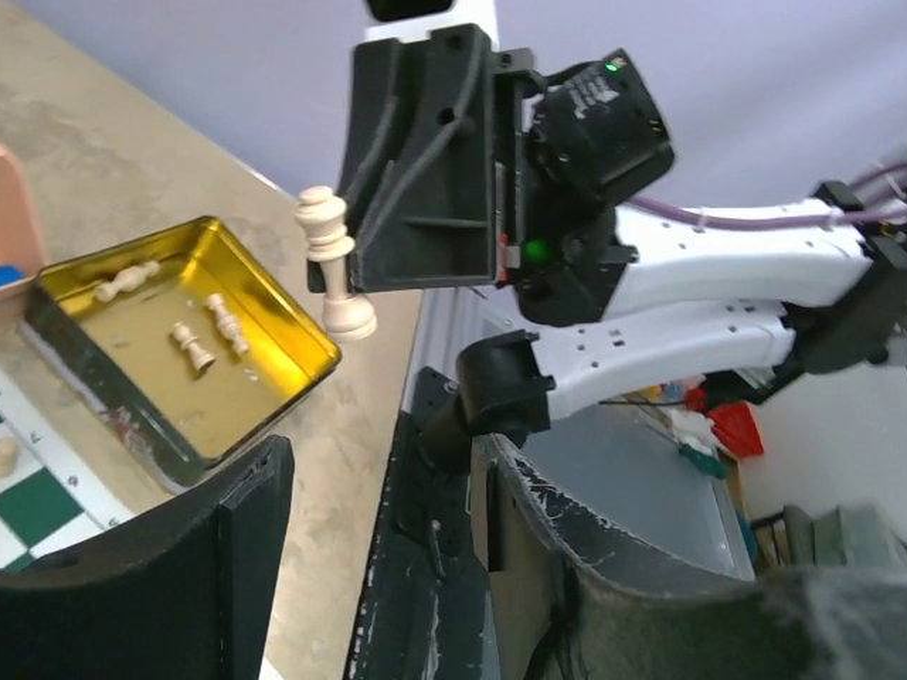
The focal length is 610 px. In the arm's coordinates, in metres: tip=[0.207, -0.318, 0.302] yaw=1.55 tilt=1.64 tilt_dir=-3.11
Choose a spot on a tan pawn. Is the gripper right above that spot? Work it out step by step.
Tan pawn: pixel (347, 319)
Spot straight below the gripper: below the image
Offset right in the image ≈ -0.009 m
Offset up in the image ≈ 0.055 m
Image right, in the arm's axes = (cos(yaw), sin(yaw)) = (cos(1.55), sin(1.55)) = (0.021, 1.000)
Image up, in the arm's axes = (-sin(yaw), cos(yaw)) = (-1.000, 0.021)
Move = offset right * image right + offset up * image up = -0.009 * (0.021, 1.000) + 0.055 * (-1.000, 0.021) = (-0.055, -0.008) m
Target = tip + move = (0.207, -0.318) + (-0.055, -0.008) = (0.152, -0.326) m
Distance to move = sqrt((-0.055)^2 + (-0.008)^2) = 0.056 m
Lined up (within 0.02 m)? 0.056 >= 0.02, so no
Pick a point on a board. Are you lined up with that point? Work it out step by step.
Board: pixel (13, 517)
Spot straight below the gripper: below the image
Offset right in the image ≈ -0.078 m
Offset up in the image ≈ 0.095 m
Image right, in the arm's axes = (cos(yaw), sin(yaw)) = (cos(1.55), sin(1.55)) = (0.021, 1.000)
Image up, in the arm's axes = (-sin(yaw), cos(yaw)) = (-1.000, 0.021)
Move = offset right * image right + offset up * image up = -0.078 * (0.021, 1.000) + 0.095 * (-1.000, 0.021) = (-0.097, -0.076) m
Target = tip + move = (0.207, -0.318) + (-0.097, -0.076) = (0.110, -0.394) m
Distance to move = sqrt((-0.097)^2 + (-0.076)^2) = 0.123 m
Lined up (within 0.02 m)? 0.123 >= 0.02, so no
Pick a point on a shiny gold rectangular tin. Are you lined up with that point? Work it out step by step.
Shiny gold rectangular tin: pixel (206, 403)
Spot straight below the gripper: below the image
Offset right in the image ≈ 0.002 m
Offset up in the image ≈ 0.221 m
Image right, in the arm's axes = (cos(yaw), sin(yaw)) = (cos(1.55), sin(1.55)) = (0.021, 1.000)
Image up, in the arm's axes = (-sin(yaw), cos(yaw)) = (-1.000, 0.021)
Move = offset right * image right + offset up * image up = 0.002 * (0.021, 1.000) + 0.221 * (-1.000, 0.021) = (-0.221, 0.007) m
Target = tip + move = (0.207, -0.318) + (-0.221, 0.007) = (-0.014, -0.311) m
Distance to move = sqrt((-0.221)^2 + 0.007^2) = 0.221 m
Lined up (within 0.02 m)? 0.221 >= 0.02, so no
